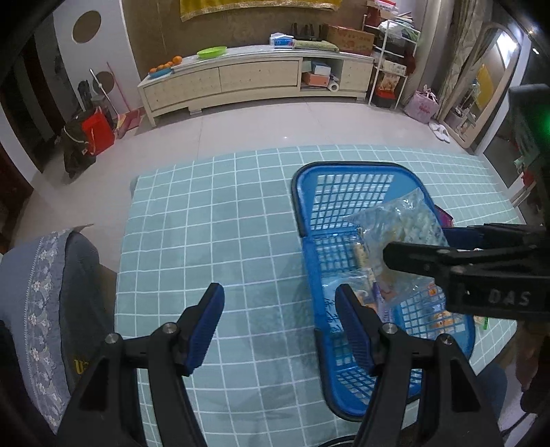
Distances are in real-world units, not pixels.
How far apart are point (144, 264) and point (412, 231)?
0.355m

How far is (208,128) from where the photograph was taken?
1.148m

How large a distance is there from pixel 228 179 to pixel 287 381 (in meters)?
0.345

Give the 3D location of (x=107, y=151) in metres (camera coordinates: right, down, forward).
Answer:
(-1.292, -0.599, 1.124)

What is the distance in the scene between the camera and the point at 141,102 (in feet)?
4.076

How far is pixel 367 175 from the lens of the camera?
23.9 cm

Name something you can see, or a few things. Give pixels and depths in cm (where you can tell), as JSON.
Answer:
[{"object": "basket", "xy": [306, 220], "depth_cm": 19.3}, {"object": "grey cushioned chair", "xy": [44, 296]}, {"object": "teal checked tablecloth", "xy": [213, 234], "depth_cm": 32.3}, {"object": "pale blue snack pack", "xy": [335, 303]}]

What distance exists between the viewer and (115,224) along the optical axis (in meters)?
0.834

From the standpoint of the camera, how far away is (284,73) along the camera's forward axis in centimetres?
111.9

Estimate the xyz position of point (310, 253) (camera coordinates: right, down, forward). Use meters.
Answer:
(0.027, 0.020, 0.177)

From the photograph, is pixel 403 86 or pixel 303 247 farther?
pixel 403 86

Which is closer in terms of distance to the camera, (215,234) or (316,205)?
(316,205)

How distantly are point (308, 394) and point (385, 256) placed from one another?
211 millimetres

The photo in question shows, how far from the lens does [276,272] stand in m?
0.293

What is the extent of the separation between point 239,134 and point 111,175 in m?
0.863

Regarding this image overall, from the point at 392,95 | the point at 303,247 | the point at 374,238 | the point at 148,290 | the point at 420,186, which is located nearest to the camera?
the point at 374,238

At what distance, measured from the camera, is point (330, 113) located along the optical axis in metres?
1.245

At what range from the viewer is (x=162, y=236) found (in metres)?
0.318
